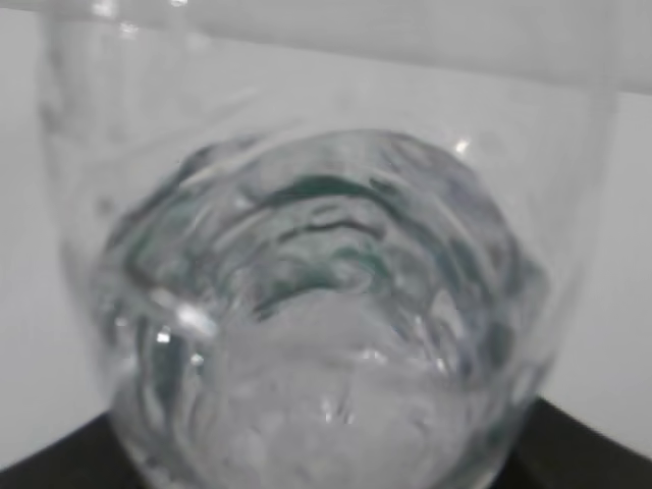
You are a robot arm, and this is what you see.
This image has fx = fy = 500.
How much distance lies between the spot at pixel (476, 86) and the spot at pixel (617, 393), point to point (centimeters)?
~28.1 cm
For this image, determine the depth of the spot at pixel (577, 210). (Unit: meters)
Roughly 0.296 m from the viewpoint.
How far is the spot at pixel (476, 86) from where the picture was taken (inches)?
About 16.4 in.
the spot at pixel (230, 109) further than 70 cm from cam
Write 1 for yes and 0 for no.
0
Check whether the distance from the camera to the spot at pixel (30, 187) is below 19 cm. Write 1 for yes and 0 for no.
0
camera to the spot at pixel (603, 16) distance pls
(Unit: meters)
Maybe 0.386 m.
